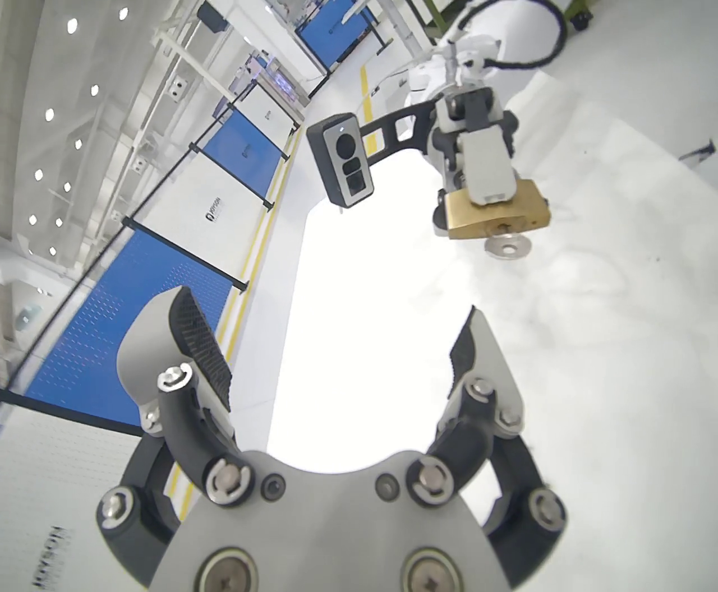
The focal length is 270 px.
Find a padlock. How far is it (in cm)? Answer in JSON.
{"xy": [496, 211], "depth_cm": 12.8}
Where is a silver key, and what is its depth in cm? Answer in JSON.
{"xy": [505, 246], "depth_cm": 13.2}
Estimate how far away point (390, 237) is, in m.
0.48
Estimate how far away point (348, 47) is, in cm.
466.2
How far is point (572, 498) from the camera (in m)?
0.17
